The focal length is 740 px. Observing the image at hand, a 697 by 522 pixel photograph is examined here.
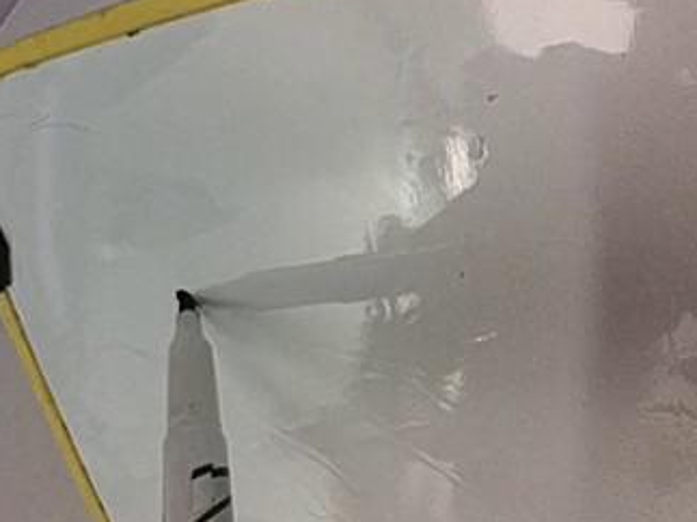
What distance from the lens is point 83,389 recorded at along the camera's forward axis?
0.17 metres

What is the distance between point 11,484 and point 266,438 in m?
0.24

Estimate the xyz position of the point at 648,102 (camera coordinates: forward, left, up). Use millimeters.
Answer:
(95, -41, 21)

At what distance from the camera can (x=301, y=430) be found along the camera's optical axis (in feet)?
0.50

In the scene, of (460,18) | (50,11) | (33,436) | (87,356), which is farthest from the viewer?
(50,11)

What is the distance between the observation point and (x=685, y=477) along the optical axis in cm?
12.3

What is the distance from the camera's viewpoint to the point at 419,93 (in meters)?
0.10

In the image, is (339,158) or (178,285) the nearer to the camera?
(339,158)

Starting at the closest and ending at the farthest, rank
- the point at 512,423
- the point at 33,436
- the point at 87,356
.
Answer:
the point at 512,423 < the point at 87,356 < the point at 33,436

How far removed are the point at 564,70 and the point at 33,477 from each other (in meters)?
0.32

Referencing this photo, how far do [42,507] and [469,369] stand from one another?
266 mm

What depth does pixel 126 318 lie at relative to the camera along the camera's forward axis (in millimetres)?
154

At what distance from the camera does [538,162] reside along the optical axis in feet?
0.34

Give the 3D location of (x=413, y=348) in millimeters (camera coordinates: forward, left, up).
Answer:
(131, -12, -15)

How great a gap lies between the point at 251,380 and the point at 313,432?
1.7cm

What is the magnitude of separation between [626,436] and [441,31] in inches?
2.99

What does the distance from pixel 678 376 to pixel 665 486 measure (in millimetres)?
24

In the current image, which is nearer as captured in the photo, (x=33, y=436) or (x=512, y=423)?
(x=512, y=423)

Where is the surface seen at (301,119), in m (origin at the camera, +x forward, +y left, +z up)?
(0.114, 0.007, 0.022)

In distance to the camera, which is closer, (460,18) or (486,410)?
(460,18)

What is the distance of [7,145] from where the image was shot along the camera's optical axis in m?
0.14

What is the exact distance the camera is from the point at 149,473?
0.18 m

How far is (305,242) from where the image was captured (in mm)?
127
